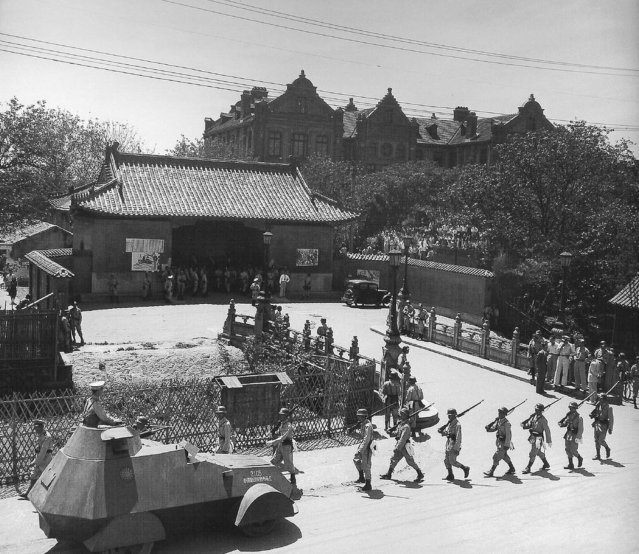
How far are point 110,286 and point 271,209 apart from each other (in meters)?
9.23

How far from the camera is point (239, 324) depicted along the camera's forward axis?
2552 centimetres

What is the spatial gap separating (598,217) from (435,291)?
828 centimetres

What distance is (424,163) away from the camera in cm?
5422

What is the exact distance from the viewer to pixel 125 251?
110 ft

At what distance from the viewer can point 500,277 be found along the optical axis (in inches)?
1227

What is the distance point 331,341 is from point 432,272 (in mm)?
14677

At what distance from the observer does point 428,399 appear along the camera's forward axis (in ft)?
62.3

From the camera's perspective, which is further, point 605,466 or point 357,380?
point 357,380

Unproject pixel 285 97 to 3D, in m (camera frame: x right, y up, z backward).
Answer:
(-2.88, 15.27, -58.66)

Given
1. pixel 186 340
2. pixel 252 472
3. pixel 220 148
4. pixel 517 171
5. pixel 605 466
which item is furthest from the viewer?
pixel 220 148

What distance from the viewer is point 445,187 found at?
49.0m

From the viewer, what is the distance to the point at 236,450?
49.4ft

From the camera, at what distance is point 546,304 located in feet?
104

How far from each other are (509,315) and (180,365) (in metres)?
15.9

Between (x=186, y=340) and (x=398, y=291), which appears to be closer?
(x=186, y=340)

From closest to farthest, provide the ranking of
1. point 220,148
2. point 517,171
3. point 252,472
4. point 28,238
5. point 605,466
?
1. point 252,472
2. point 605,466
3. point 517,171
4. point 28,238
5. point 220,148

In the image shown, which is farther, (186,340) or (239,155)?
(239,155)

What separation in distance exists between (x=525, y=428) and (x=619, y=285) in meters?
18.8

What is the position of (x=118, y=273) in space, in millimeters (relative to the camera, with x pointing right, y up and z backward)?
(-9683, 165, -33281)

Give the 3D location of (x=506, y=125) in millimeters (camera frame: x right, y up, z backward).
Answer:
(17596, 14306, -65125)

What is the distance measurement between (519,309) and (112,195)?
20.1 meters

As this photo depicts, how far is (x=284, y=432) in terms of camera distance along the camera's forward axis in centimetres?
1247
